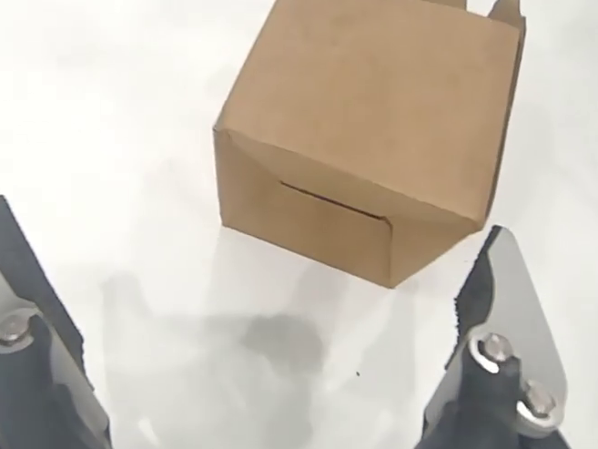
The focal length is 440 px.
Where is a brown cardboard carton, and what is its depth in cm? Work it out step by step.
Position in the image: (359, 127)
Edge pixels: (241, 70), (501, 151)
Span in pixels = sqrt((501 - 241)^2 + (151 - 70)^2) = 272 px
Real span ≈ 7.9 cm
Distance = focal length * real span / span in pixels = 440 * 7.9 / 272 = 12.8 cm
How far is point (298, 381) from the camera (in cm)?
17.3
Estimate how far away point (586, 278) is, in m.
0.199
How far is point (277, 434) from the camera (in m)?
0.164
